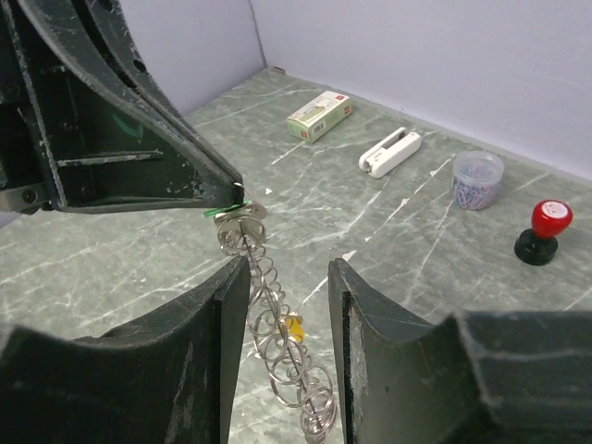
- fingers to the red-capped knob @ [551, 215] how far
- Approx. 34.3cm.
